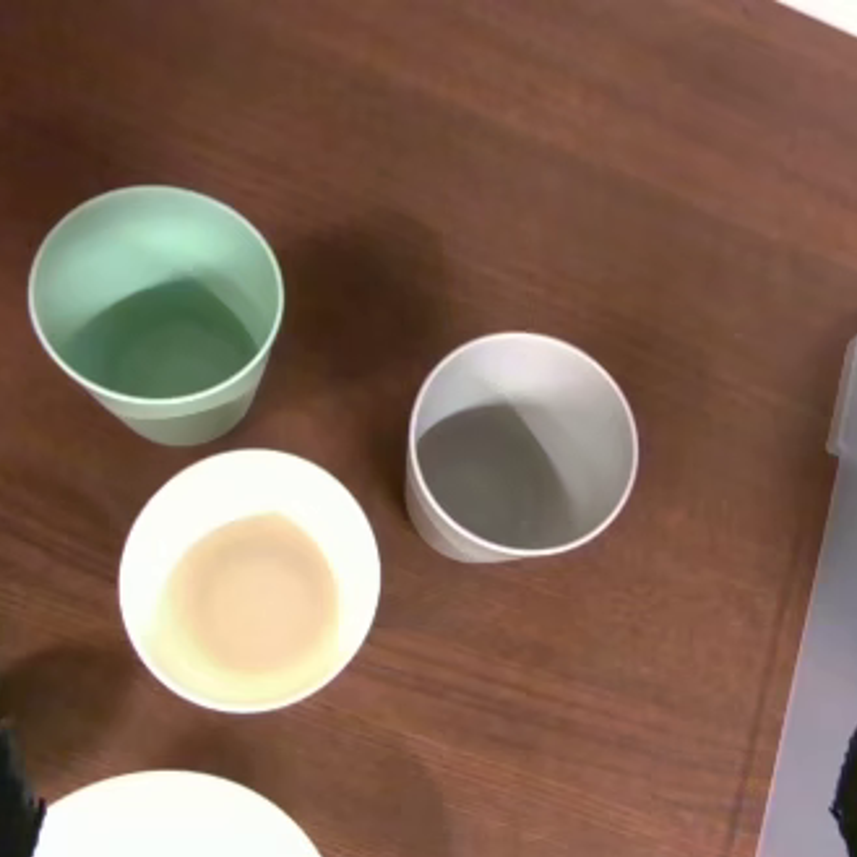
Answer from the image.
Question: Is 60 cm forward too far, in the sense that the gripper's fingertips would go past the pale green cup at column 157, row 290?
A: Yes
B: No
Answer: A: Yes

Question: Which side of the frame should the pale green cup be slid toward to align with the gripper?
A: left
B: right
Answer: B: right

